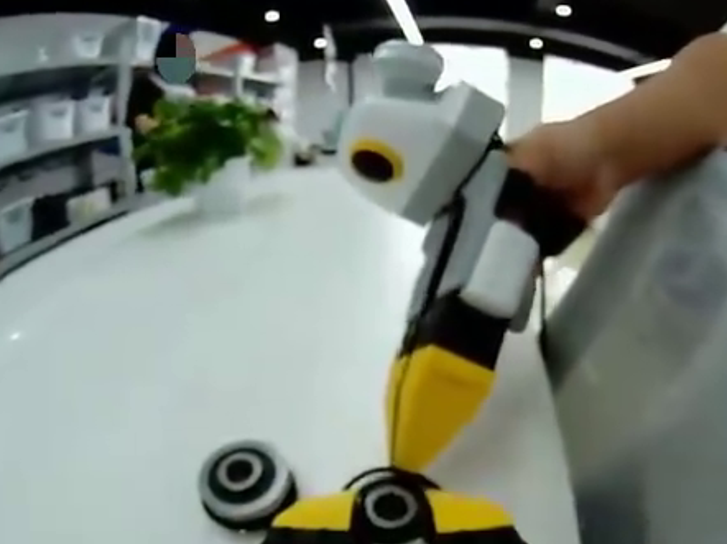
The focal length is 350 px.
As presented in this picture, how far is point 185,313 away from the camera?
1.006ft

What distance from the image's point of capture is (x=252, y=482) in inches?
4.58

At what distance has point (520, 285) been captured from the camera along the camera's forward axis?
0.113 meters

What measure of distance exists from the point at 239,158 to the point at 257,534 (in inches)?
29.93

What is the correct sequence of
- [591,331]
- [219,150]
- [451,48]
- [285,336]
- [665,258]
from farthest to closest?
[451,48] → [219,150] → [285,336] → [591,331] → [665,258]

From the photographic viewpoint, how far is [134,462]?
0.464 feet

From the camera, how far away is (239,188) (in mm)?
768

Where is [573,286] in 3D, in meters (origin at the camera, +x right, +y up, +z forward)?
(0.163, -0.006, 0.240)

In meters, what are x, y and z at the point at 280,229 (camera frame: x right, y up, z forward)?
(-0.139, 0.075, 0.579)

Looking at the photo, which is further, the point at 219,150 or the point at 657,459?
the point at 219,150

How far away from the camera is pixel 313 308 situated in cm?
30.3

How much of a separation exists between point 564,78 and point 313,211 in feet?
17.298

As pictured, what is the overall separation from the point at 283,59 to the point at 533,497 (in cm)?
491.5

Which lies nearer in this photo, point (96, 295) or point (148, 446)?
point (148, 446)

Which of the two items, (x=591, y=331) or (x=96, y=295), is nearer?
(x=591, y=331)

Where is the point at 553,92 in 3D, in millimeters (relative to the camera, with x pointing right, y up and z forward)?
(2672, 2769, 4120)

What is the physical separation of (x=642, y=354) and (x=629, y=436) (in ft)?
0.172

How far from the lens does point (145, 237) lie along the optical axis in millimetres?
652

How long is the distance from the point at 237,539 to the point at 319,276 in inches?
11.05

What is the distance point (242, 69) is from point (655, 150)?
3742 mm

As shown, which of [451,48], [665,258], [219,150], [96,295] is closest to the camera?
[665,258]

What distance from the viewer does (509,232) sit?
0.115 m

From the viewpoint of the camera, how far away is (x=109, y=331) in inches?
11.04
